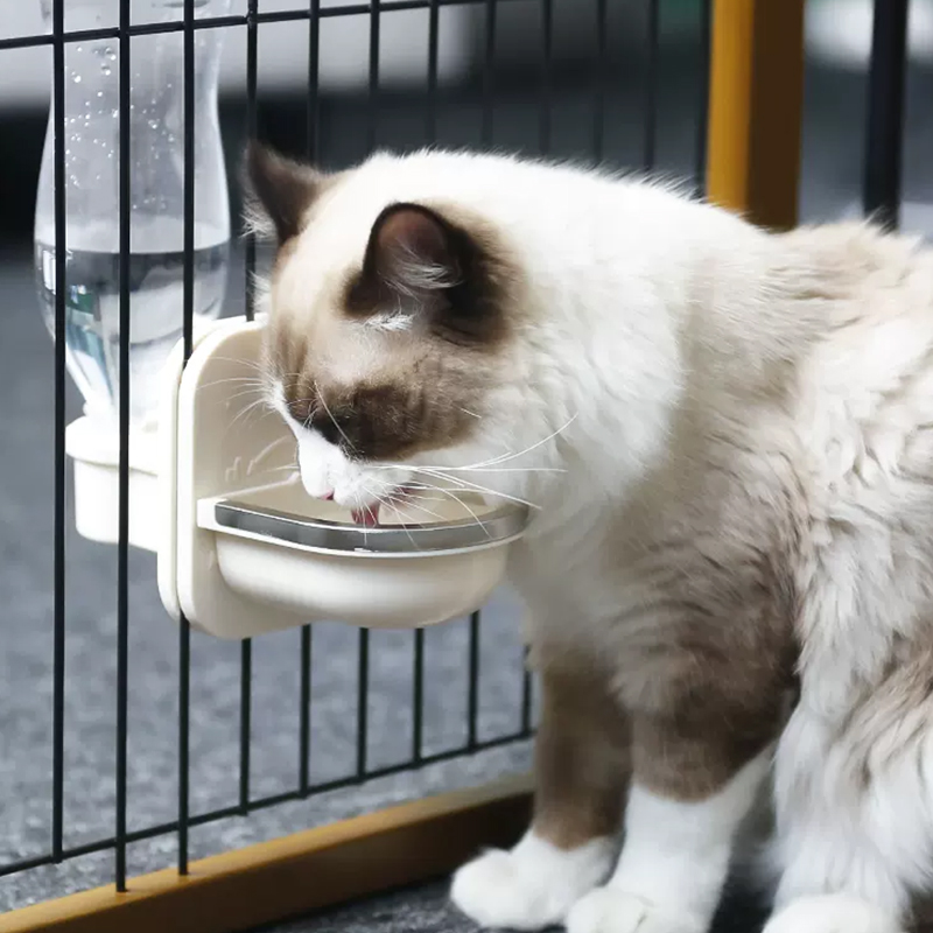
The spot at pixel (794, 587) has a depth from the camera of 896 mm.
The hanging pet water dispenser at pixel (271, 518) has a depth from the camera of 895 mm.
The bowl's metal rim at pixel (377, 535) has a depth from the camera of 871 mm.
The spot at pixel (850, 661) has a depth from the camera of 894 mm.
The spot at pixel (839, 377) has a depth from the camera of 899 mm.
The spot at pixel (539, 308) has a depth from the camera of 858 mm.
